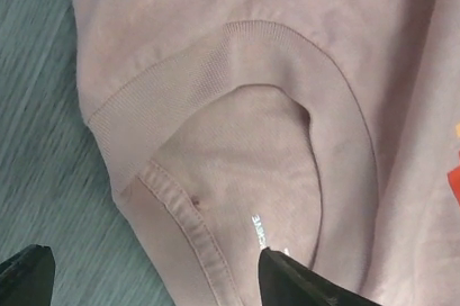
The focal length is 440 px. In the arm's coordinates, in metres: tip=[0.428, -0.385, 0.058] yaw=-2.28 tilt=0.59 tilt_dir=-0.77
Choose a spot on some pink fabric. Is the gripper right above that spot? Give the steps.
Pink fabric: at (274, 77)
Going straight down, the gripper lands at: (152, 226)
Offset right in the picture ≈ 0.046 m
Offset up in the picture ≈ 0.058 m
Picture right, in the arm's axes = (cos(yaw), sin(yaw)) = (cos(-2.28), sin(-2.28)) = (-0.651, -0.759)
Picture up, in the arm's axes = (-sin(yaw), cos(yaw)) = (0.759, -0.651)
Move = offset right × picture right + offset up × picture up = 0.046 × (-0.651, -0.759) + 0.058 × (0.759, -0.651) = (0.014, -0.073) m
Goal = tip + move = (0.428, -0.385) + (0.014, -0.073) = (0.442, -0.458) m
Distance to move = √(0.014² + (-0.073)²) = 0.074 m
Lined up (within 0.02 m)? 0.074 ≥ 0.02, so no
